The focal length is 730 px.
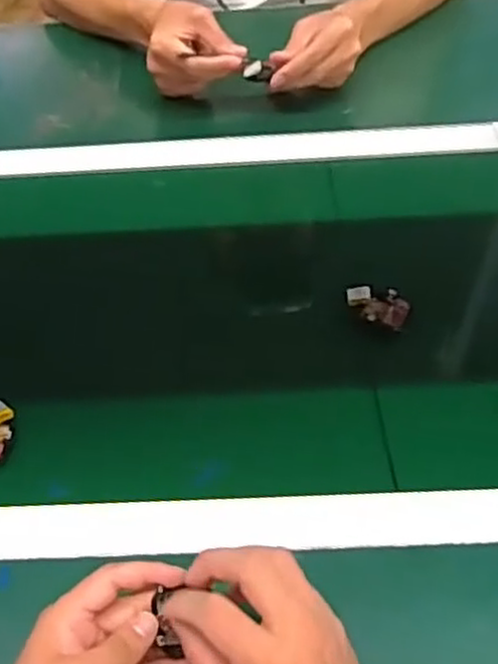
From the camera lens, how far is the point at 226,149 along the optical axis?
0.840m

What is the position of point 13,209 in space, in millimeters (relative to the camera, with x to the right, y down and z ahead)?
(-238, -122, 737)

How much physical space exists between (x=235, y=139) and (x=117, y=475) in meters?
0.452

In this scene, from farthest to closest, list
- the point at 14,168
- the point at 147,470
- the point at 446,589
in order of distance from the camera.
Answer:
the point at 14,168
the point at 147,470
the point at 446,589

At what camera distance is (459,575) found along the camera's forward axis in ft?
1.574

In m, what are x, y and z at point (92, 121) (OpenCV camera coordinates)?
(-0.177, -0.233, 0.833)

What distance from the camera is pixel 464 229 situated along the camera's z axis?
120.1cm

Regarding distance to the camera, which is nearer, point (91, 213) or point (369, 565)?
point (369, 565)

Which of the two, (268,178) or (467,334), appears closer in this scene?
(268,178)

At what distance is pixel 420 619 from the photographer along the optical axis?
1.536ft

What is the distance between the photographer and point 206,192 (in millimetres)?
842

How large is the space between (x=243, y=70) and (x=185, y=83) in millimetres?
63

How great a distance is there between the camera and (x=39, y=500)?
0.541 meters

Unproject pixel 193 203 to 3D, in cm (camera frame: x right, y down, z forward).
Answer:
(-6.4, -14.2, 84.0)

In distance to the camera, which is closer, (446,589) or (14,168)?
(446,589)

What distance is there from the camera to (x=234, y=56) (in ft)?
2.635

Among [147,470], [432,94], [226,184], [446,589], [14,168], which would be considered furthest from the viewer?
[432,94]

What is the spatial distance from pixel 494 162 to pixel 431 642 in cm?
55.8

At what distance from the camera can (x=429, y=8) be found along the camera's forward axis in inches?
36.05

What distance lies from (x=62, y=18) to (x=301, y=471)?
2.249ft

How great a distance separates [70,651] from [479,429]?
34.4 centimetres

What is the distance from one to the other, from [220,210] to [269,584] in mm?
563

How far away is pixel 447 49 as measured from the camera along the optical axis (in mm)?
931
